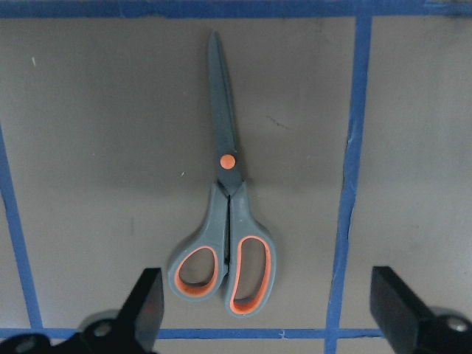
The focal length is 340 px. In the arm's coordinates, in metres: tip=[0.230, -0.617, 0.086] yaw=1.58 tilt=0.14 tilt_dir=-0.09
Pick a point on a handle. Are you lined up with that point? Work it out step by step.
Handle: at (210, 236)
Spot straight below the gripper: (257, 233)
Error right in the picture ≈ -0.032 m
Error up in the picture ≈ -0.002 m
Picture right, in the arm's axes = (cos(yaw), sin(yaw)) = (cos(1.58), sin(1.58)) = (-0.009, 1.000)
Picture up, in the arm's axes = (-sin(yaw), cos(yaw)) = (-1.000, -0.009)
Move = error right × picture right + error up × picture up = -0.032 × (-0.009, 1.000) + (-0.002) × (-1.000, -0.009) = (0.002, -0.032) m
Target = tip + move = (0.230, -0.617) + (0.002, -0.032) = (0.232, -0.649) m
Distance to move = √(0.002² + (-0.032)²) = 0.032 m
Lined up (within 0.02 m)? 0.032 ≥ 0.02, so no
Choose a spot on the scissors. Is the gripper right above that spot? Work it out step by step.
Scissors: at (230, 220)
Spot straight below the gripper: (257, 233)
Error right in the picture ≈ -0.018 m
Error up in the picture ≈ 0.009 m
Picture right, in the arm's axes = (cos(yaw), sin(yaw)) = (cos(1.58), sin(1.58)) = (-0.009, 1.000)
Picture up, in the arm's axes = (-sin(yaw), cos(yaw)) = (-1.000, -0.009)
Move = error right × picture right + error up × picture up = -0.018 × (-0.009, 1.000) + 0.009 × (-1.000, -0.009) = (-0.009, -0.018) m
Target = tip + move = (0.230, -0.617) + (-0.009, -0.018) = (0.221, -0.635) m
Distance to move = √((-0.009)² + (-0.018)²) = 0.02012 m
Lined up (within 0.02 m)? 0.02012 ≥ 0.02, so no
